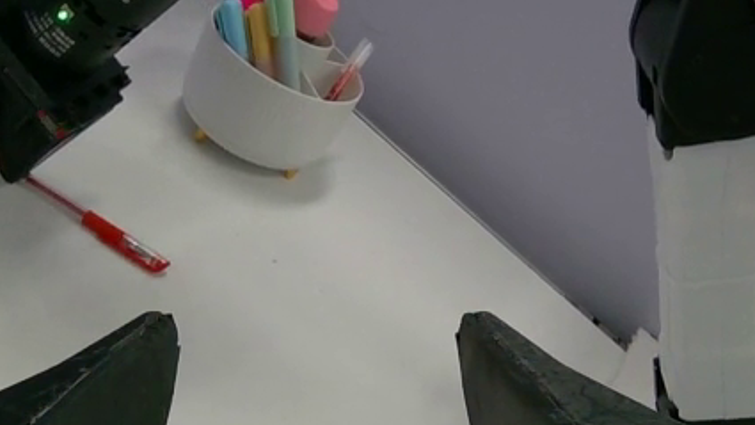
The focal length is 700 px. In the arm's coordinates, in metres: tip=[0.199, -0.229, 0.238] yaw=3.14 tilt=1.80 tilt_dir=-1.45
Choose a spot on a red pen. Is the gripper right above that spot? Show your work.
Red pen: pixel (107, 230)
Going straight down, the gripper lands: below the image
Offset right in the image ≈ -0.058 m
Offset up in the image ≈ 0.274 m
Image right, in the arm's axes = (cos(yaw), sin(yaw)) = (cos(3.14), sin(3.14)) = (-1.000, 0.002)
Image up, in the arm's axes = (-sin(yaw), cos(yaw)) = (-0.002, -1.000)
Move = offset right * image right + offset up * image up = -0.058 * (-1.000, 0.002) + 0.274 * (-0.002, -1.000) = (0.057, -0.274) m
New position = tip + move = (0.199, -0.229) + (0.057, -0.274) = (0.256, -0.503) m
Length of the move = sqrt(0.057^2 + (-0.274)^2) = 0.280 m
Lined up (within 0.02 m)? 0.280 >= 0.02, so no
